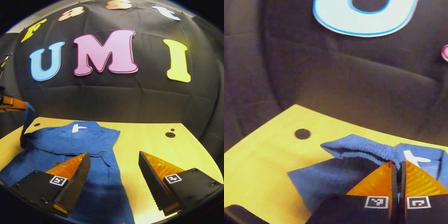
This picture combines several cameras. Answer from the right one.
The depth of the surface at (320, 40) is 39.8 cm.
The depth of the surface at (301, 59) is 46.4 cm.
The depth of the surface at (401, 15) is 26.5 cm.
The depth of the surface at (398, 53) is 32.9 cm.
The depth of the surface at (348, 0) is 29.5 cm.
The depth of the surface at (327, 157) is 42.0 cm.
